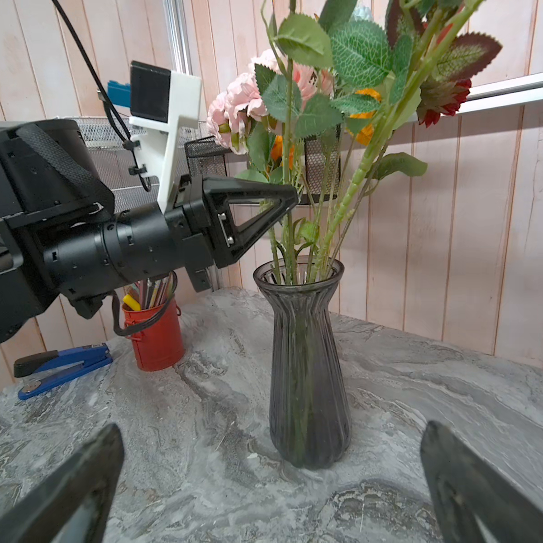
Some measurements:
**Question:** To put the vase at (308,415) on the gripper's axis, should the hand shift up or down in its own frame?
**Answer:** down

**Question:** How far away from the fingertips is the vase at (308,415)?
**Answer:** ~267 mm

